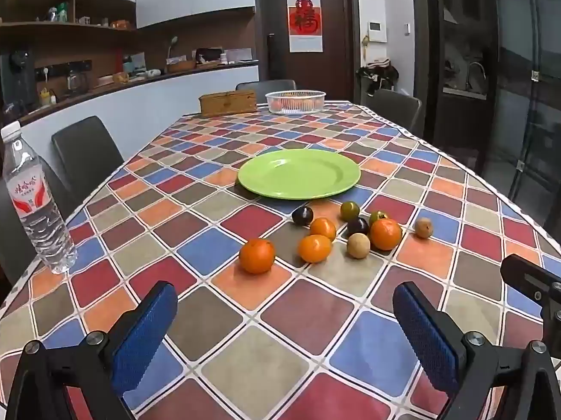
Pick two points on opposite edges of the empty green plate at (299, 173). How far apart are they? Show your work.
Real size: about 22.0 cm
Opposite edges: (237, 174), (360, 174)
Size in the image = 360 - 237 = 123 px
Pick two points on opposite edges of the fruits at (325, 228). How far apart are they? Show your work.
Real size: about 3.2 cm
Opposite edges: (311, 224), (336, 232)
Size in the image = sqrt((336 - 311)^2 + (232 - 224)^2) = 26 px
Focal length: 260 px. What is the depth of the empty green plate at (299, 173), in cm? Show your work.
Distance from the camera = focal length * real size / size in the image = 260 * 22.0 / 123 = 46.5 cm
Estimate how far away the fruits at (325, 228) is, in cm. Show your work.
Distance from the camera = focal length * real size / size in the image = 260 * 3.2 / 26 = 32.0 cm
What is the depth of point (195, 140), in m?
0.77
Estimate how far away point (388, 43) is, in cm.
203.9
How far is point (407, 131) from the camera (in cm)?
76.6
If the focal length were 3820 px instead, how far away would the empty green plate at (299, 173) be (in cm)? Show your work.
Distance from the camera = focal length * real size / size in the image = 3820 * 22.0 / 123 = 683.3 cm
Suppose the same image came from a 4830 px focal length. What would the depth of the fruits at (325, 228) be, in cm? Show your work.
Distance from the camera = focal length * real size / size in the image = 4830 * 3.2 / 26 = 594.5 cm
